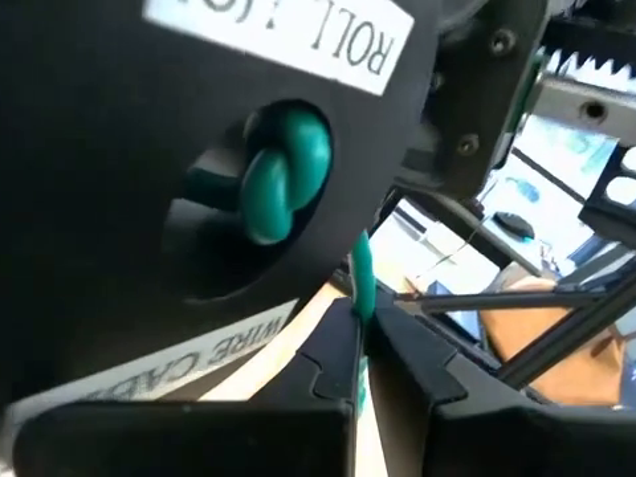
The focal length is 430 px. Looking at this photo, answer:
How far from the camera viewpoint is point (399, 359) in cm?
7.0

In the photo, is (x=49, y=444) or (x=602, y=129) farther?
(x=602, y=129)

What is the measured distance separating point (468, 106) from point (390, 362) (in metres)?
0.072

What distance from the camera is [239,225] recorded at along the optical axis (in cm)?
6.2

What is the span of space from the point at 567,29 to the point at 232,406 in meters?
0.119

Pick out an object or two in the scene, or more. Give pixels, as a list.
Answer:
- green cord (361, 286)

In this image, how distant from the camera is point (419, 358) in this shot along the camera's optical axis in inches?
2.74

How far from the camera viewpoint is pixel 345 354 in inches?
2.82

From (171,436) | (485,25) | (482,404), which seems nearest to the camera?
(171,436)

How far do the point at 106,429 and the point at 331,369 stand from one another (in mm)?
37

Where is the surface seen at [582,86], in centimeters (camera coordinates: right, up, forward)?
(6.8, 3.9, 11.1)

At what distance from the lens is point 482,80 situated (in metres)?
0.107

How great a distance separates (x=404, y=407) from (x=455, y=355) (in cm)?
1.2

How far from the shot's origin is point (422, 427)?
5.9 cm

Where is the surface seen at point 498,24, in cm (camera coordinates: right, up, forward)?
(4.2, 5.0, 10.0)

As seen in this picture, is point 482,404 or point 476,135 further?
point 476,135

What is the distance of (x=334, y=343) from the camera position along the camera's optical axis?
7.6 cm

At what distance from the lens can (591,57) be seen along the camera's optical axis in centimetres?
10.8
